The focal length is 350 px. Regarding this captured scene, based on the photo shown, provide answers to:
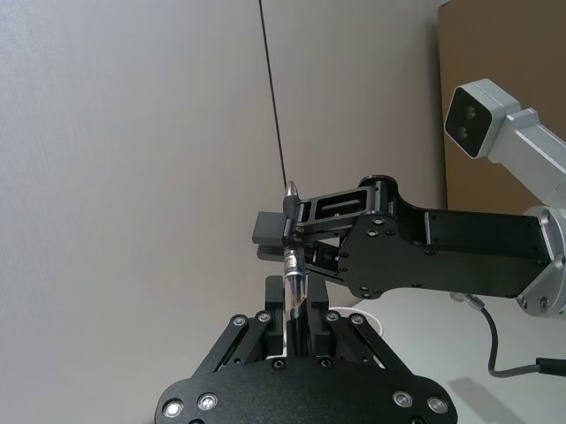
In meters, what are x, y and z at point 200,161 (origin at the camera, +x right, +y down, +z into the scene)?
(-0.096, -0.063, 0.410)

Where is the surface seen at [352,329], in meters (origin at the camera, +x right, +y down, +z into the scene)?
(0.030, 0.049, 0.146)

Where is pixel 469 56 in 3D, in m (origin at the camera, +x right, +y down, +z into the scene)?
(0.342, -0.287, 0.628)

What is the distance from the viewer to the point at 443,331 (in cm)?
48.4

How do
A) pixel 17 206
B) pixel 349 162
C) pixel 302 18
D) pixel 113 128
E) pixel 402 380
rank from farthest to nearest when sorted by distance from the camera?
pixel 349 162 > pixel 302 18 > pixel 113 128 > pixel 17 206 > pixel 402 380

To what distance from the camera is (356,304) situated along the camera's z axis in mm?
606

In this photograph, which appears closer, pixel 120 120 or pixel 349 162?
pixel 120 120

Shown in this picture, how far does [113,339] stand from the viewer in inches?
14.16

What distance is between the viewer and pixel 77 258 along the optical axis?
334mm

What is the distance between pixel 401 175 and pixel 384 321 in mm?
290

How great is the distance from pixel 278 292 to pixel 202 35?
352mm

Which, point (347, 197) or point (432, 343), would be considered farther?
point (432, 343)

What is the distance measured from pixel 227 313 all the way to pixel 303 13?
430 millimetres

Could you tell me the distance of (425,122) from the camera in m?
0.724

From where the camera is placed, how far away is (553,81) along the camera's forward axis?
543 millimetres

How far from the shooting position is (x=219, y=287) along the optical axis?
1.434 ft

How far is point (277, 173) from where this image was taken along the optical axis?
48.5 cm

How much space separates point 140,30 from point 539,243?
0.391 metres

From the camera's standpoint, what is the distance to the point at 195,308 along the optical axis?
0.417 metres

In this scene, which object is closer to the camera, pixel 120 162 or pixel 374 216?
pixel 374 216

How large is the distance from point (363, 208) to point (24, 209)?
0.987 ft

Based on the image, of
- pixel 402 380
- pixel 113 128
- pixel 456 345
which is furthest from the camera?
pixel 456 345

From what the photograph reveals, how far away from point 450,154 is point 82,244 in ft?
2.228
